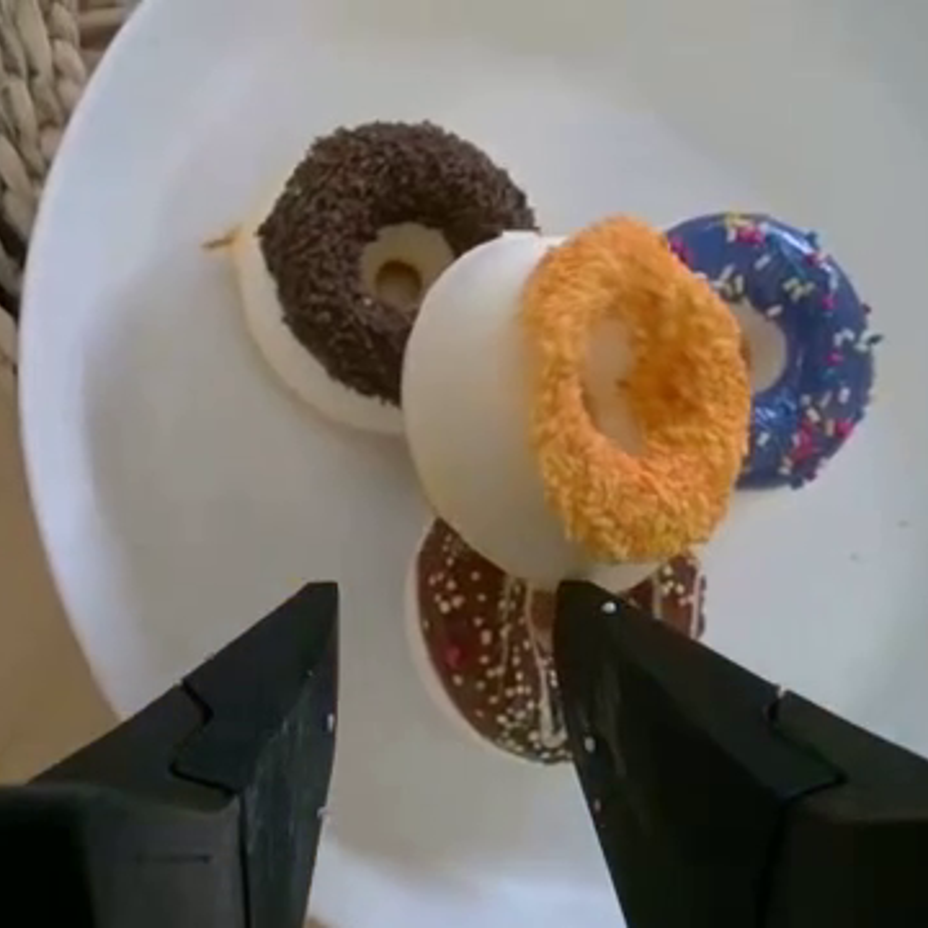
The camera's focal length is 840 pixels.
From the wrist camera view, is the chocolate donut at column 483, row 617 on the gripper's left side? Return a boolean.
false

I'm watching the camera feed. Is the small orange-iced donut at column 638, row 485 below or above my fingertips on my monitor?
above

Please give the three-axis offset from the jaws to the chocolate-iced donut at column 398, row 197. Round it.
left 0.00 m; up 0.05 m; forward 0.04 m

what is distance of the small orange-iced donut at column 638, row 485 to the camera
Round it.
0.10 m

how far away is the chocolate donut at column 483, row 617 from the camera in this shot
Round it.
0.13 m

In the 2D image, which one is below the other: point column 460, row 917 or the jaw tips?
point column 460, row 917

